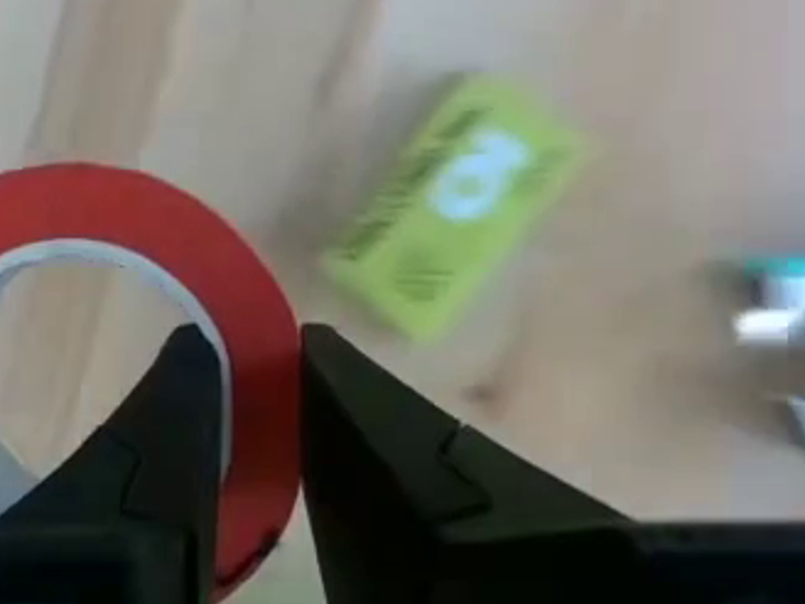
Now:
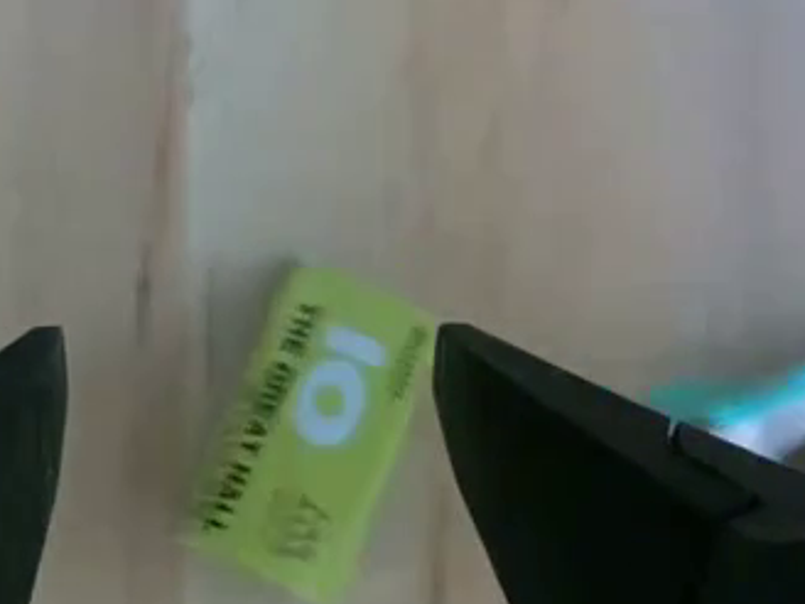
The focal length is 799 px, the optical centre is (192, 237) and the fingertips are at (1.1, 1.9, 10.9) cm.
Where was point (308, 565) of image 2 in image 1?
[419, 305]
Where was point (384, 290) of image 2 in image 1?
[537, 108]
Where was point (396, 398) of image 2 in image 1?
[527, 195]
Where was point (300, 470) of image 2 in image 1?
[431, 232]
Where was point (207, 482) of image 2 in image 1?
[351, 226]
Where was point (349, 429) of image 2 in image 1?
[480, 210]
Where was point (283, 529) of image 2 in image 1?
[406, 274]
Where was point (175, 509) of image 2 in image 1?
[320, 244]
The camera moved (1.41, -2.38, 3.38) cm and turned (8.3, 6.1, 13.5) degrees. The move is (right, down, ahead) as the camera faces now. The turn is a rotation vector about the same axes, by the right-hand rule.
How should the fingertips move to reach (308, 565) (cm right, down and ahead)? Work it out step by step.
Match in image 1: (419, 305)
Lens distortion: small
Corrected for the turn = (419, 305) rotated by (-8.3, -6.1, -13.5) degrees = (356, 374)
Parallax in y = 374 - 565 = -191 px
Pixels from centre = 374 - 237 = 137 px
Depth = (focal length · move down - pixels from centre · move ahead) / parallax = (799 · (-2.38) - 137 · 3.38) / (-191) = (-1901.62 - 463.06) / (-191) = -2364.68 / (-191) = 12.4 cm
Right of the camera = (x - centre x) · depth / focal length = (308 - 192) · 12.4 / 799 = 1.8 cm
Down from the camera = (y - centre y) · depth / focal length = (565 - 237) · 12.4 / 799 = 5.1 cm
From the fingertips = (right, down, depth) - fingertips = (1.8, 5.1, 12.4) - (1.1, 1.9, 10.9) = (0.7, 3.2, 1.5) cm
Is that point where the fingertips would close? no
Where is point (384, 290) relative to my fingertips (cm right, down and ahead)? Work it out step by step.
Match in image 1: (537, 108)
Lens distortion: small
Corrected for the turn = (537, 108) rotated by (-8.3, -6.1, -13.5) degrees = (412, 164)
Parallax in y = 164 - 290 = -126 px
Pixels from centre = 164 - 237 = -73 px
Depth = (focal length · move down - pixels from centre · move ahead) / parallax = (799 · (-2.38) - (-73) · 3.38) / (-126) = (-1901.62 - (-246.74)) / (-126) = -1654.88 / (-126) = 13.1 cm
Right of the camera = (x - centre x) · depth / focal length = (384 - 192) · 13.1 / 799 = 3.1 cm
Down from the camera = (y - centre y) · depth / focal length = (290 - 237) · 13.1 / 799 = 0.9 cm
From the fingertips = (right, down, depth) - fingertips = (3.1, 0.9, 13.1) - (1.1, 1.9, 10.9) = (2.0, -1.0, 2.2) cm
Is that point where the fingertips would close? no
